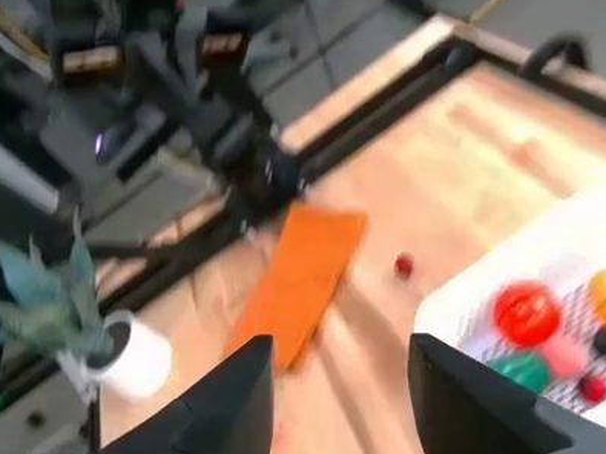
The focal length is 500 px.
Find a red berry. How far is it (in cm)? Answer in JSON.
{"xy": [592, 385], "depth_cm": 38.0}
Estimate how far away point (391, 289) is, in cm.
55.8
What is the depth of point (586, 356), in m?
0.401
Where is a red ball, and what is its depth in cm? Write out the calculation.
Pixel: (525, 307)
Edge pixels: (503, 289), (550, 335)
Span in pixels = √((550 − 503)² + (335 − 289)²) = 66 px
Actual span ≈ 5.3 cm
Depth = focal length × actual span ÷ span in pixels = 500 × 5.3 ÷ 66 = 40.2 cm
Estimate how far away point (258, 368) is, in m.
0.086
